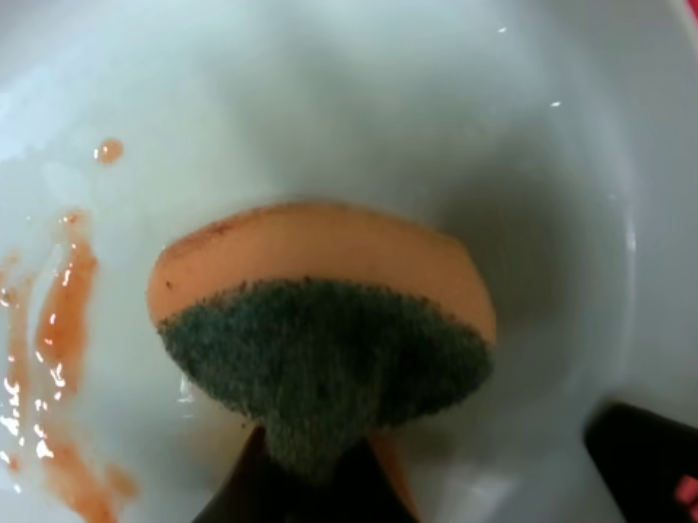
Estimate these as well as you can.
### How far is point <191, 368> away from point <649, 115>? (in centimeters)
11.4

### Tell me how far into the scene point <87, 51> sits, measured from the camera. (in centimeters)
7.0

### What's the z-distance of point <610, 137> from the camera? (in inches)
4.3

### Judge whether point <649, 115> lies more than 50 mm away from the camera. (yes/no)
yes

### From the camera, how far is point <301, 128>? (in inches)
3.3

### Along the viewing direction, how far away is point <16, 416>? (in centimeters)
8.0

